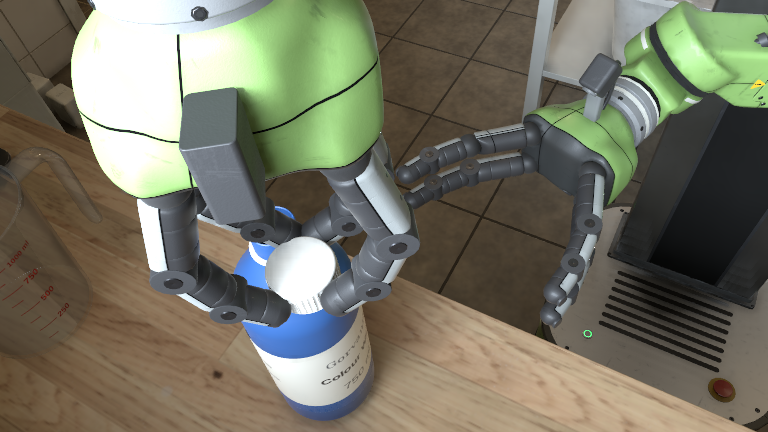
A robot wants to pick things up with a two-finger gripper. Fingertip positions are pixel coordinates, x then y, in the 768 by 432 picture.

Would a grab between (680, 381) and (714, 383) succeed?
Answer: No

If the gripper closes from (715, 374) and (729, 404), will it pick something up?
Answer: Yes

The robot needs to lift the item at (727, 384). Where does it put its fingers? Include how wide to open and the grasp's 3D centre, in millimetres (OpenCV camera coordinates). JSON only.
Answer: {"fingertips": [[708, 378], [735, 401]], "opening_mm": 56, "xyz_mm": [631, 324, 1137]}

